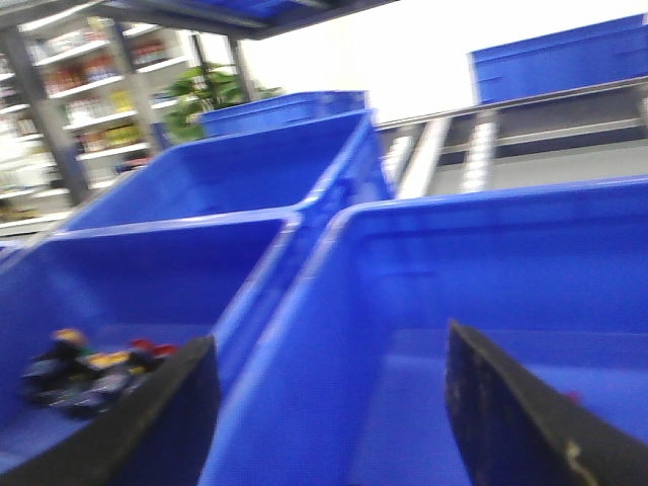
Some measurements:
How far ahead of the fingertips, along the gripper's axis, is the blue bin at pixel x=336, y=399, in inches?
9.8 in.

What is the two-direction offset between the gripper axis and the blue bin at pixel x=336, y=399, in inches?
Right by 0.3 in and down by 8.3 in.

